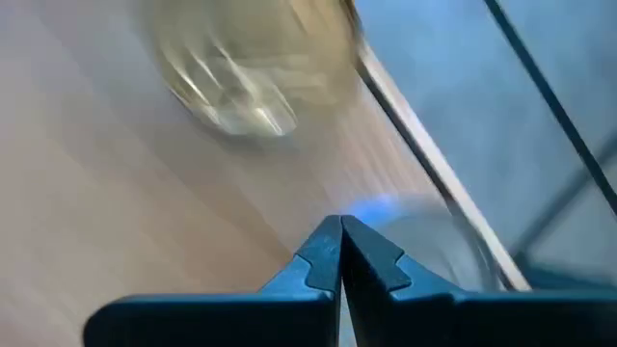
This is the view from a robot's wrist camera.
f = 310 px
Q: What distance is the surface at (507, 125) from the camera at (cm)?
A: Estimated at 134.5 cm.
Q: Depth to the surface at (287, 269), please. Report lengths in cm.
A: The surface at (287, 269) sits about 6.8 cm away.
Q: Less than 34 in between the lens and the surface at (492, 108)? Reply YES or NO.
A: NO
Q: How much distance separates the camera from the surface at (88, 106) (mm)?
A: Somewhere near 133 mm.
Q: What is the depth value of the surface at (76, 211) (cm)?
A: That's 12.9 cm.
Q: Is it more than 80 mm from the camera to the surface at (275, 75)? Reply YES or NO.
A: YES
